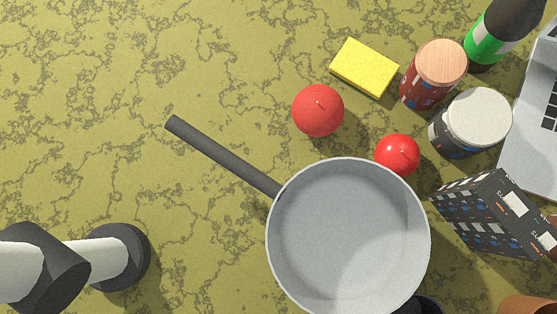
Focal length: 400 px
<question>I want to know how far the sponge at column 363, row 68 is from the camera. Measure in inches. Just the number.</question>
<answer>24.1</answer>
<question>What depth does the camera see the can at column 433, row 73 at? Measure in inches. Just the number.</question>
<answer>19.7</answer>
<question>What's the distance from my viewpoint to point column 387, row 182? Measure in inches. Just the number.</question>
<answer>21.8</answer>
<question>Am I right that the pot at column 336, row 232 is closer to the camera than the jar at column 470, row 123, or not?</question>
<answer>No.</answer>
